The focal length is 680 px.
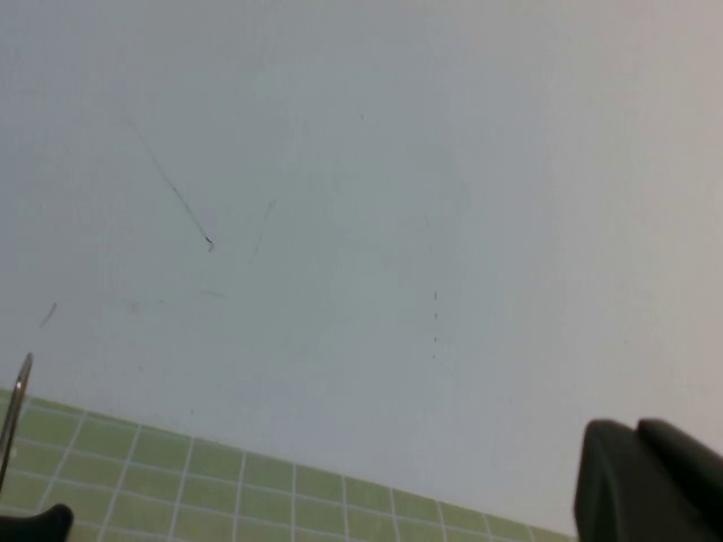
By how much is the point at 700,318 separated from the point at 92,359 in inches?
21.80

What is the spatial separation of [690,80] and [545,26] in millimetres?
134

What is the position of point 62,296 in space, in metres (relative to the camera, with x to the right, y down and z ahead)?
(-0.252, 0.009, 0.587)

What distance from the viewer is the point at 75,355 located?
1.979 feet

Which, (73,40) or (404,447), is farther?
(404,447)

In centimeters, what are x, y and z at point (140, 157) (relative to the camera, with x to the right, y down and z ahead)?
(-17.6, -10.4, 55.7)

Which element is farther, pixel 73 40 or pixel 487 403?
pixel 487 403

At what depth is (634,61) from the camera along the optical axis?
1.847ft

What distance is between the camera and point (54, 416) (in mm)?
595

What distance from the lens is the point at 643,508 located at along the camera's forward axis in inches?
3.43

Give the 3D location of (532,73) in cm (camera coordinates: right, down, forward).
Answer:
(14.1, -17.2, 55.9)

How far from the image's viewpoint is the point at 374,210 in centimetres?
58.4

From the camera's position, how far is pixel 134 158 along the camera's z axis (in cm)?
55.7

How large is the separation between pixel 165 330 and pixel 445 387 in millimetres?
259

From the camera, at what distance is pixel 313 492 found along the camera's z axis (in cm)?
61.7

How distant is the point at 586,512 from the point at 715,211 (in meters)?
0.58

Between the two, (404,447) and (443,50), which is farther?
(404,447)

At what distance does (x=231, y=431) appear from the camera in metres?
0.64

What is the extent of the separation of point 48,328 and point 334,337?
0.25 metres

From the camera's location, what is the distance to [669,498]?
8.9 cm

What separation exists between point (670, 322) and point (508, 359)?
0.504 ft
